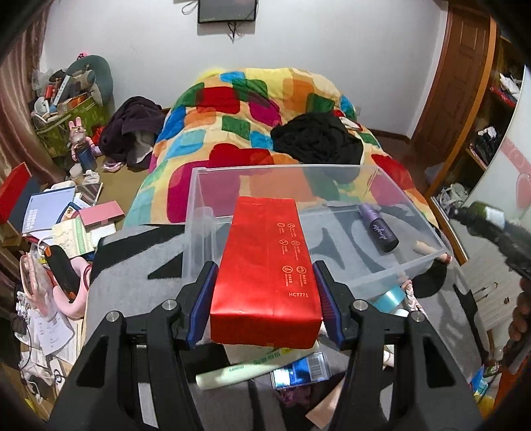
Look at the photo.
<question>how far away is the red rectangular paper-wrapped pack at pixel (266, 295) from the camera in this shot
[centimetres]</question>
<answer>about 9.1 centimetres</answer>
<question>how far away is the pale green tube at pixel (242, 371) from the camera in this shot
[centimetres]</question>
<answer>about 12.6 centimetres</answer>
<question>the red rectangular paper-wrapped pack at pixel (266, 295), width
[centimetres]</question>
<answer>about 5.0 centimetres</answer>
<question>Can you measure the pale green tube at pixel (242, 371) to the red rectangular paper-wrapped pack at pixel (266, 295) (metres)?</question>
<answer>about 0.096 metres</answer>
